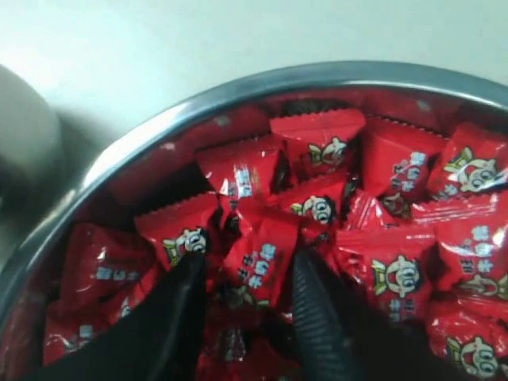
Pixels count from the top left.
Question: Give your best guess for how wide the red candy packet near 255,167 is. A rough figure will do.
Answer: Roughly 1 in.

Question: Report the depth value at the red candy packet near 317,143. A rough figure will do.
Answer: Roughly 5 in.

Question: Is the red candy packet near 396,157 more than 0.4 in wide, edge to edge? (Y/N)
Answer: Y.

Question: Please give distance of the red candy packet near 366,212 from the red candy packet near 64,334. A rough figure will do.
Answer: Roughly 4 in.

